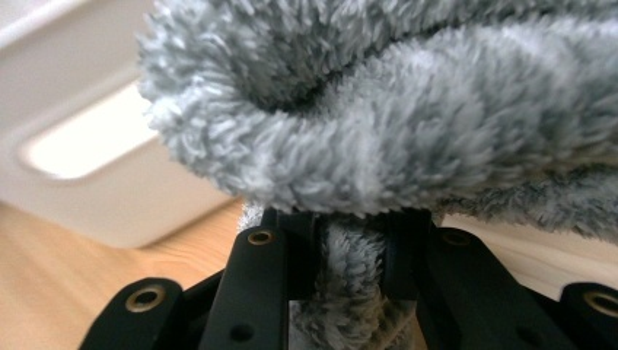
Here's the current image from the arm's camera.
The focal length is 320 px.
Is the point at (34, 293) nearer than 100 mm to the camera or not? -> no
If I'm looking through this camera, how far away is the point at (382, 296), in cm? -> roughly 8.3 cm
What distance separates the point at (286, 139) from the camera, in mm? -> roughly 56 mm
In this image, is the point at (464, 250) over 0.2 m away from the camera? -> no
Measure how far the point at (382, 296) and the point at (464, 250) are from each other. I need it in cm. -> roughly 2.6 cm
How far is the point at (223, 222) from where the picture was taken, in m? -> roughly 0.225 m
